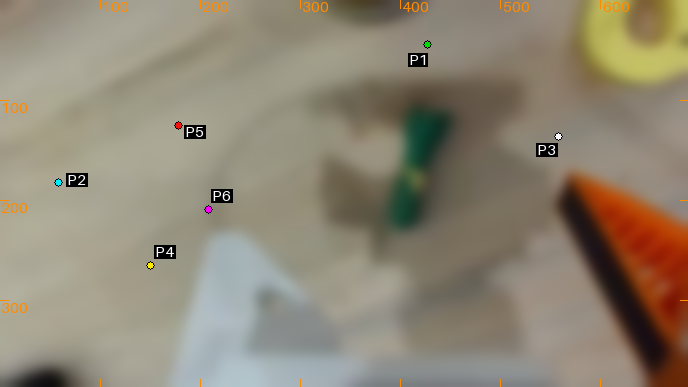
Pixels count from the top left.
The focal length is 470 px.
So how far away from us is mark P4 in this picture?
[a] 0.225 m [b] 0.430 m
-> [b] 0.430 m
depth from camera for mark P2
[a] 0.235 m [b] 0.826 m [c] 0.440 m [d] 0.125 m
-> [c] 0.440 m
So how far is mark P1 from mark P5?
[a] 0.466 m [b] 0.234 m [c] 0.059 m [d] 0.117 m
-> [b] 0.234 m
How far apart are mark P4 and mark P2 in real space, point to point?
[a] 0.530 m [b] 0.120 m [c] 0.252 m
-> [b] 0.120 m
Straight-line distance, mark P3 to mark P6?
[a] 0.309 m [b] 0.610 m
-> [a] 0.309 m
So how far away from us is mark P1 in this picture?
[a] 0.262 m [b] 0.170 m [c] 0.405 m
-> [c] 0.405 m
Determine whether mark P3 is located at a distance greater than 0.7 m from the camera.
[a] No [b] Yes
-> [a] No
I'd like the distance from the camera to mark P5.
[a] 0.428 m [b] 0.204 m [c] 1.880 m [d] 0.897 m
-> [a] 0.428 m
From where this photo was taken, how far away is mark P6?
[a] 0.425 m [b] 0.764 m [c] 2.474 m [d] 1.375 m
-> [a] 0.425 m
